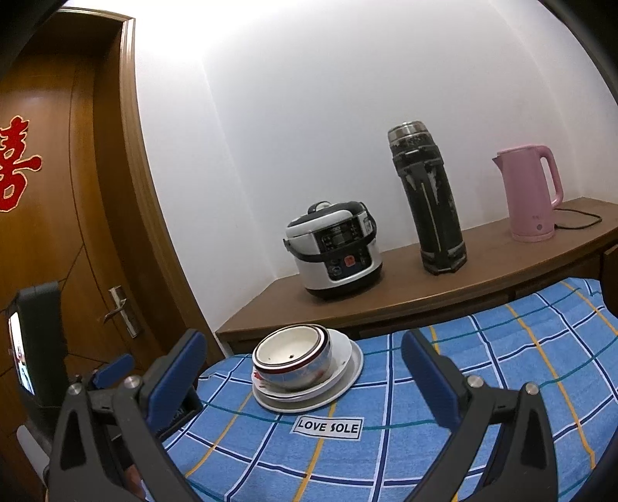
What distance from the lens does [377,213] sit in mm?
764

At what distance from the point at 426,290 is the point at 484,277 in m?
0.127

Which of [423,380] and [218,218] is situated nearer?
[423,380]

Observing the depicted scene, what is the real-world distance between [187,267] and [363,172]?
0.620 meters

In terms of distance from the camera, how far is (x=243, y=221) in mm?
856

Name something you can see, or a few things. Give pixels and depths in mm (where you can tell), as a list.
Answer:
- brown counter [502, 266]: 359 mm
- pink kettle [531, 192]
- rice cooker [333, 254]: 503 mm
- wooden door [46, 251]
- blue checked cloth [482, 366]: 233 mm
- tall black flask [429, 201]: 405 mm

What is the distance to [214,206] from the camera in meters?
0.725

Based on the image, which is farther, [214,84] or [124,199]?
[214,84]

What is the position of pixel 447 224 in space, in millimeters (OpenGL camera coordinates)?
(306, 83, -422)

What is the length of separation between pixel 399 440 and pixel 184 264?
59.3 cm

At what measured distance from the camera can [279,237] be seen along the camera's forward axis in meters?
0.909

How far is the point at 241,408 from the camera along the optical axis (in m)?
0.342

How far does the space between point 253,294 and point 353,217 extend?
0.463 m

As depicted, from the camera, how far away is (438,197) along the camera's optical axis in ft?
1.352

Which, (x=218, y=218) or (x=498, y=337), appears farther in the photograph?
(x=218, y=218)

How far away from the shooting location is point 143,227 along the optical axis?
1.562ft

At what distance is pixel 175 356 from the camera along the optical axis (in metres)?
0.084

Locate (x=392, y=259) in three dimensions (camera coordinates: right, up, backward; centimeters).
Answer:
(27.2, 1.3, -67.7)
